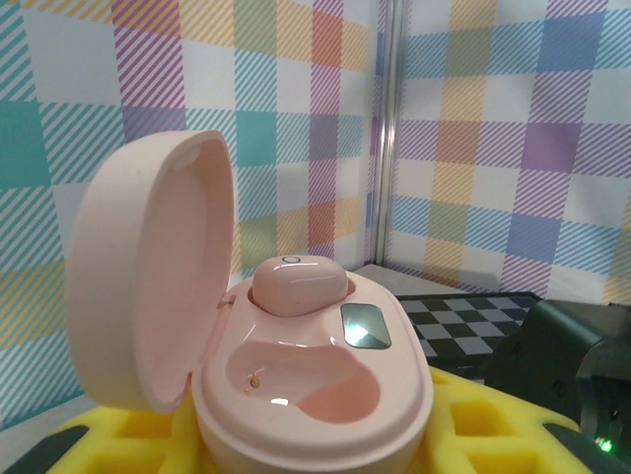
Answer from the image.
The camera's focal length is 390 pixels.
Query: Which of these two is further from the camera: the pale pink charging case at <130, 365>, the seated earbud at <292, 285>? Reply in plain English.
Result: The seated earbud is further.
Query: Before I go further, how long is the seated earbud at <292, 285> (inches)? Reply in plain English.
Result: Roughly 0.8 inches at its longest.
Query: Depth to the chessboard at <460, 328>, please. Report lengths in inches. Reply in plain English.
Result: About 22.4 inches from the camera.
